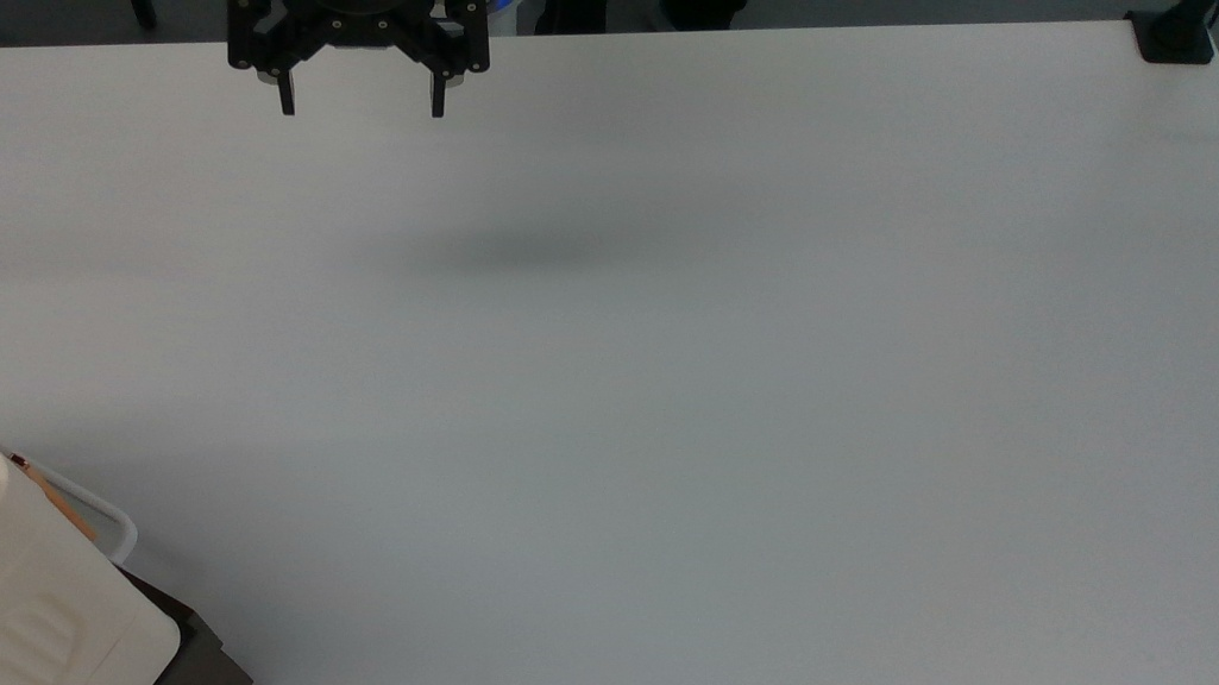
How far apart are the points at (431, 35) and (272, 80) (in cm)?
10.2
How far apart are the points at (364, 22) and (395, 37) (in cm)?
1.9
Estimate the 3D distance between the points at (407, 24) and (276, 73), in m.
0.088
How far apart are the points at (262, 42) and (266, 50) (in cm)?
0.6
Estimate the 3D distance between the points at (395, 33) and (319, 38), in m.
0.043
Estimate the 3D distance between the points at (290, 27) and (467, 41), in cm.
10.3
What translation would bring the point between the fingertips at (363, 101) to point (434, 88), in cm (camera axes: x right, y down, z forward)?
4.8, -0.1, -2.3
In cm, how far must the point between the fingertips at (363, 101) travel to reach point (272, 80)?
6.0
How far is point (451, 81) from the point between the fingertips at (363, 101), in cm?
6.3
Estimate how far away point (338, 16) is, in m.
0.588
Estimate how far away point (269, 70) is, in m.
0.630
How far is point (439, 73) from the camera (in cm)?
64.3
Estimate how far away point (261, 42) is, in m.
0.625
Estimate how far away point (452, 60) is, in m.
0.641
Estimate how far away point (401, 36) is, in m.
0.605
